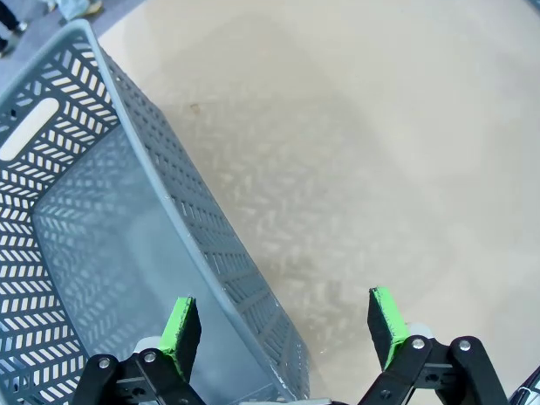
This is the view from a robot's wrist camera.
Compared with the point at <235, 282>, is the point at <431, 325> farther from the camera? Write 1 for yes and 0 for no. -> 1
Compared with the point at <227, 277>, is the point at <344, 243> farther from the camera? Write 1 for yes and 0 for no. -> 1
Compared with the point at <119, 384>, is the point at <268, 365> farther from the camera? Write 1 for yes and 0 for no. -> 1
